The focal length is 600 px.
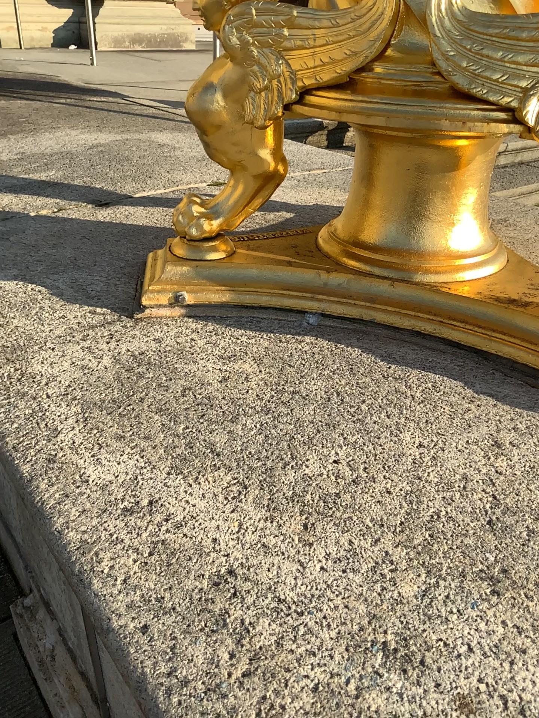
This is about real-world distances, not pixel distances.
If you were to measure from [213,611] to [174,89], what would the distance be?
337 centimetres

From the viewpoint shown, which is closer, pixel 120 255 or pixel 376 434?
pixel 376 434

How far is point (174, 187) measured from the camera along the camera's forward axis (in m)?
1.57

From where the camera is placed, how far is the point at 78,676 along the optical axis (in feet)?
4.62

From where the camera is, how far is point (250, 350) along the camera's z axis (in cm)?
85

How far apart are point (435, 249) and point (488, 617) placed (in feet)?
1.91

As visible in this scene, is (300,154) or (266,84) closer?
(266,84)

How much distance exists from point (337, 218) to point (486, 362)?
0.36m

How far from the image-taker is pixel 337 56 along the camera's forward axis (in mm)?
747

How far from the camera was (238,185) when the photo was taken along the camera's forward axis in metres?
0.95

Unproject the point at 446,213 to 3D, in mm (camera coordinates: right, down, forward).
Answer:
(269, -209, 905)

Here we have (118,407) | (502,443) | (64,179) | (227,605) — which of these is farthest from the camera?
(64,179)

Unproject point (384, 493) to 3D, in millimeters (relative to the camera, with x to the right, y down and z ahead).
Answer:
(118, 145, 606)

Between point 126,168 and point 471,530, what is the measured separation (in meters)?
1.50

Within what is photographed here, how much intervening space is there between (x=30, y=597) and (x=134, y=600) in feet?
4.57

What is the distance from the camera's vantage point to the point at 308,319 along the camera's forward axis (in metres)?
0.92

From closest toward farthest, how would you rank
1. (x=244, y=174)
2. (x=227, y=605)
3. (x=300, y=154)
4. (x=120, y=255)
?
(x=227, y=605) → (x=244, y=174) → (x=120, y=255) → (x=300, y=154)

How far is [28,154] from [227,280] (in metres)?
1.26

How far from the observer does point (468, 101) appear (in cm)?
72

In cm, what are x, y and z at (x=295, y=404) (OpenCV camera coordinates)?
(3, 7, 74)

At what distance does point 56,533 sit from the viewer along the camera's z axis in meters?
0.58

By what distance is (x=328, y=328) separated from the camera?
0.90 metres
